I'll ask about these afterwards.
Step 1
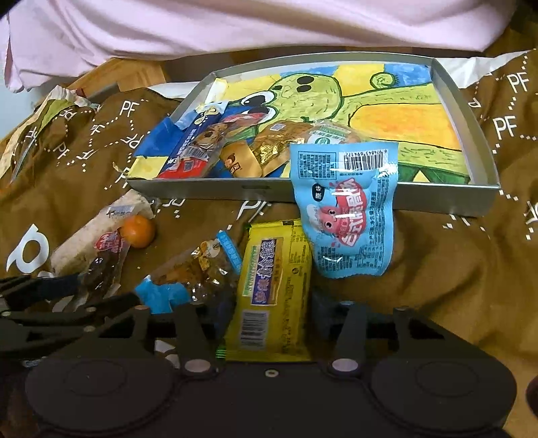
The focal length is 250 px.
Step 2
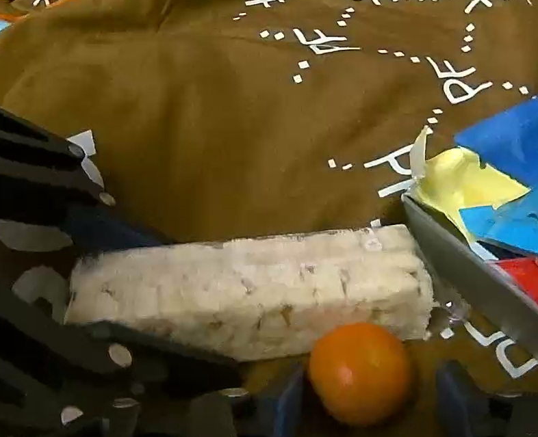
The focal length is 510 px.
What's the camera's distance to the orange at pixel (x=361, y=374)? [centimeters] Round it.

approximately 14 centimetres

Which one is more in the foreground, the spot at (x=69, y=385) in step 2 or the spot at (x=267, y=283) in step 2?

the spot at (x=69, y=385) in step 2

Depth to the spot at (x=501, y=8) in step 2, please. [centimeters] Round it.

approximately 26 centimetres

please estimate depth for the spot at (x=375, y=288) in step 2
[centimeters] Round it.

approximately 17 centimetres

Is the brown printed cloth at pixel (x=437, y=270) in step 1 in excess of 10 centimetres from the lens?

yes

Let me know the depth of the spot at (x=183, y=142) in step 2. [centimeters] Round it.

approximately 23 centimetres

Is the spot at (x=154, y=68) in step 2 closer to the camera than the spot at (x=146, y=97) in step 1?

yes

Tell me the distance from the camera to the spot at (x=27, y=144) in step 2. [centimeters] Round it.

approximately 17 centimetres

